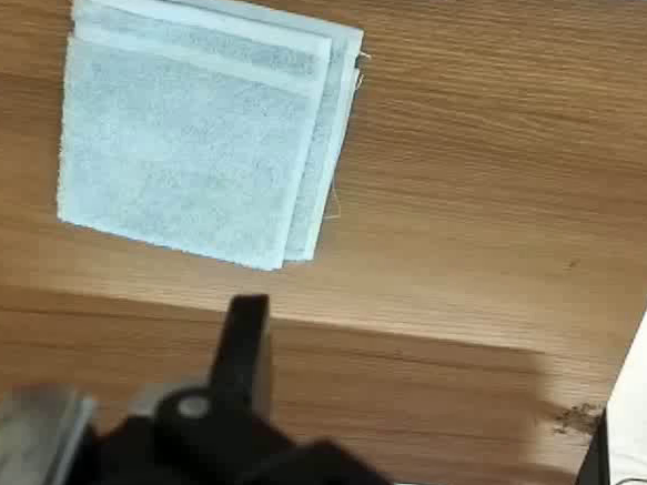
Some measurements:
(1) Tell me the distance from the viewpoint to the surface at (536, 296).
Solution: 595 millimetres
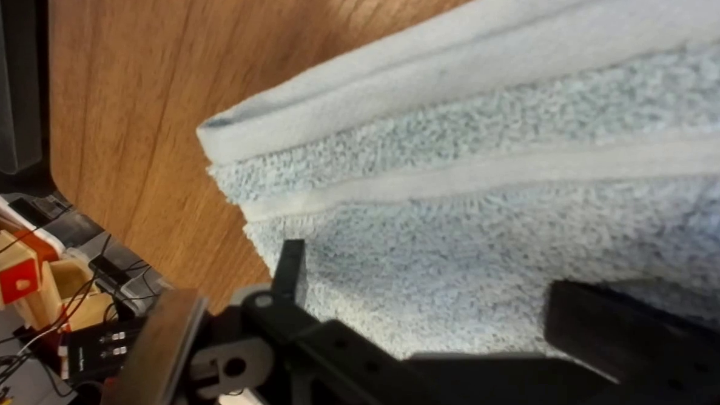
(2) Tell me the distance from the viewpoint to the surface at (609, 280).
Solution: 118 millimetres
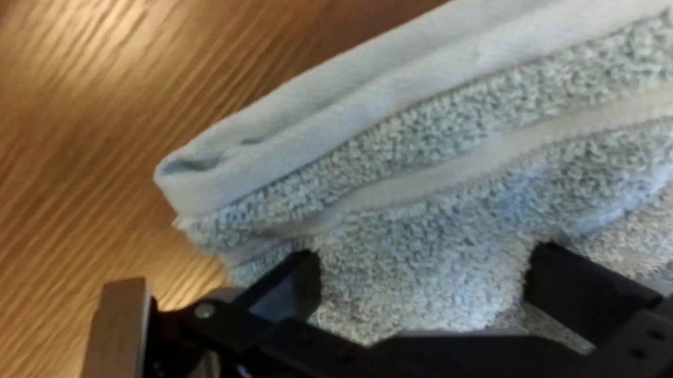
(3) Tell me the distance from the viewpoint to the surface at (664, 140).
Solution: 110 millimetres
